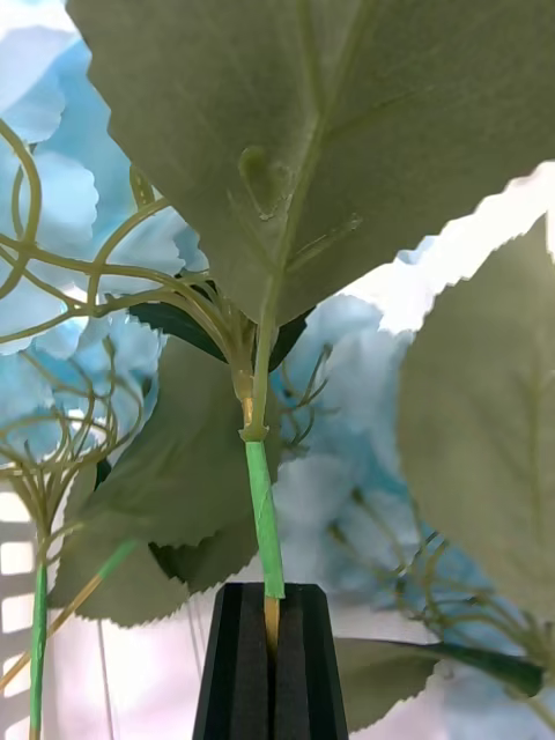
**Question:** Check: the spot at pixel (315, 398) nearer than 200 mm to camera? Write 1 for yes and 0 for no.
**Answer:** 0

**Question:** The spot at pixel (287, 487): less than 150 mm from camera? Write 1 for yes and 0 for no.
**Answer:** 0

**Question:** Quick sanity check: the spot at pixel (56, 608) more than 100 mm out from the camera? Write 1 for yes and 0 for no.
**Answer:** 1

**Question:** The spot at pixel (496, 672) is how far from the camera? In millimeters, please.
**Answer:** Approx. 193 mm.

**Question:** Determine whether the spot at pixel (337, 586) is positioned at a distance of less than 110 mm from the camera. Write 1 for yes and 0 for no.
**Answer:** 0

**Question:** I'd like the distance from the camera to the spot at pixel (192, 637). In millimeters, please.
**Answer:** Approx. 222 mm.

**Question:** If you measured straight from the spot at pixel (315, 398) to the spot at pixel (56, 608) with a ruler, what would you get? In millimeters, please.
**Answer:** Approx. 175 mm.

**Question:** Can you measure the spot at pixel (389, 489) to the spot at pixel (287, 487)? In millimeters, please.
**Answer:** Approx. 52 mm.

